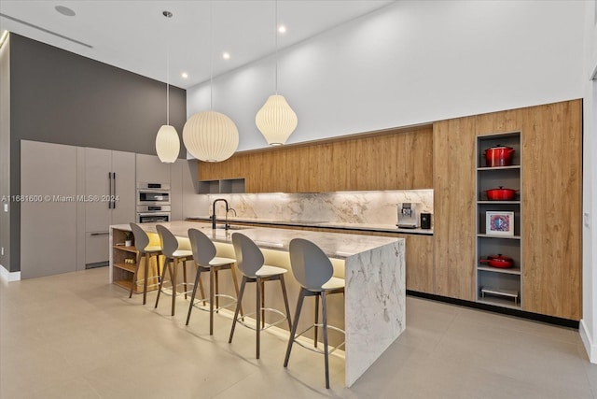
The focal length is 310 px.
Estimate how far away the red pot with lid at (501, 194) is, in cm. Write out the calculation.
Endpoints: (485, 193), (516, 193)
Actual span: about 35.0 cm
Span in pixels = 516 - 485 = 31 px
Depth = focal length * actual span / span in pixels = 310 * 35.0 / 31 = 350.0 cm
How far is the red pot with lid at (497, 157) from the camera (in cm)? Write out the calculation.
Endpoints: (484, 152), (514, 152)
Actual span: about 33.2 cm
Span in pixels = 514 - 484 = 30 px
Depth = focal length * actual span / span in pixels = 310 * 33.2 / 30 = 343.1 cm
